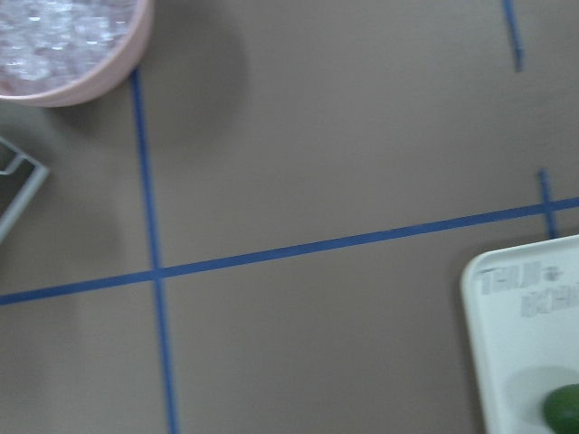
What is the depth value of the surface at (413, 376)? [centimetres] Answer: Its depth is about 41.5 cm.
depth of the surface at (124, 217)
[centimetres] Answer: 42.7 cm, roughly.
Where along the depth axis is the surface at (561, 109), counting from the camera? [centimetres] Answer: Depth: 43.9 cm.
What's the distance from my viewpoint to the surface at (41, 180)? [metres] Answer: The surface at (41, 180) sits about 0.427 m away.
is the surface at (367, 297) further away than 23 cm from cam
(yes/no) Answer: Yes
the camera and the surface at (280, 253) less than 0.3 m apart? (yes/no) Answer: No
